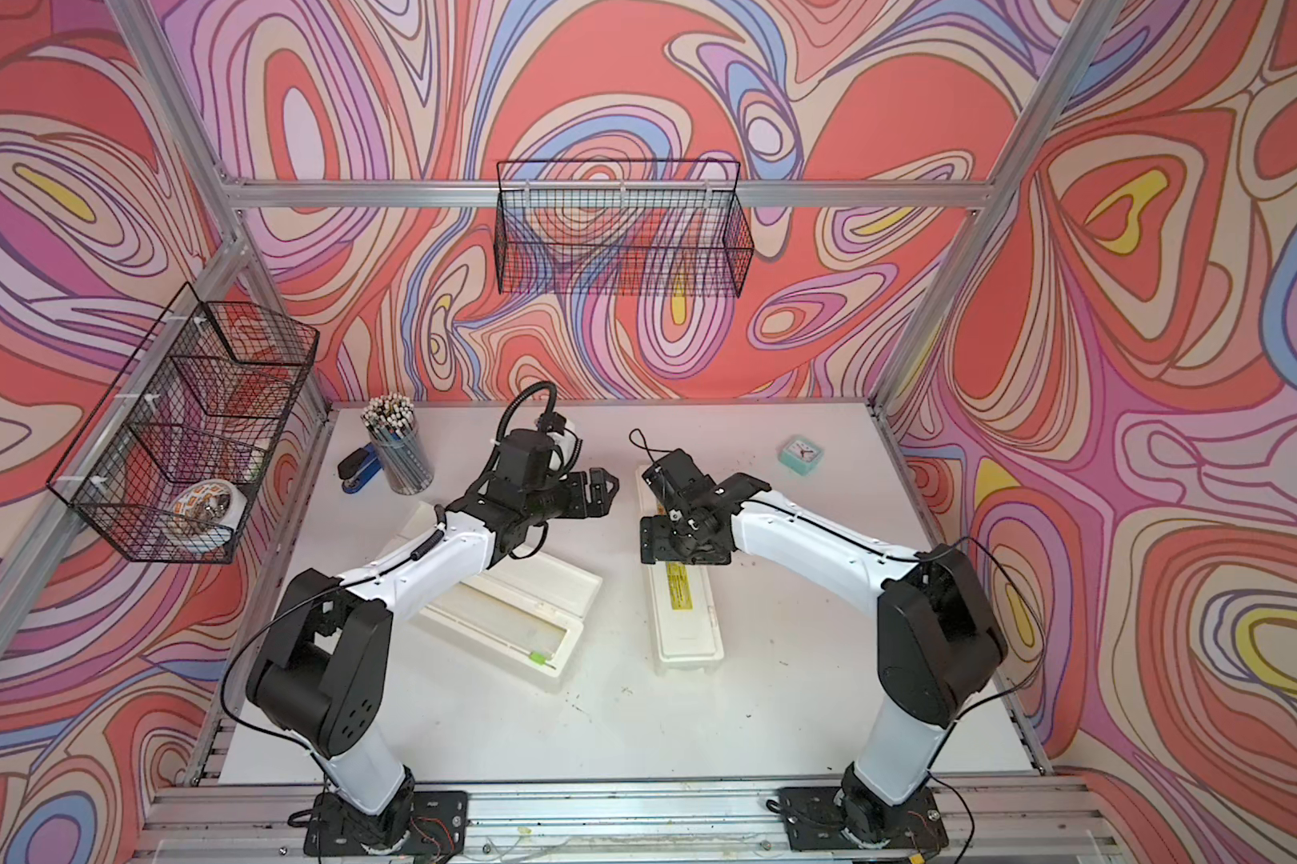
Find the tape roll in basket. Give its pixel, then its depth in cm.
(208, 502), 74.3 cm
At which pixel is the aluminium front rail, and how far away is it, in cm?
(630, 852), 73.6 cm
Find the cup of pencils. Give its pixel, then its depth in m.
(391, 419), 0.953 m
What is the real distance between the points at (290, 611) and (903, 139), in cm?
101.0
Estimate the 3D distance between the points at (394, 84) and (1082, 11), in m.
0.896
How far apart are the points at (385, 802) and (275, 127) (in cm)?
90.8
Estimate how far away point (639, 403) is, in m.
1.263
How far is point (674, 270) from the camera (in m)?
1.040
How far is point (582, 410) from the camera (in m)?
1.255
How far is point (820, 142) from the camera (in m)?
0.878
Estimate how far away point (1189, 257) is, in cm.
63.8
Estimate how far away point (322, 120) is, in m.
0.848
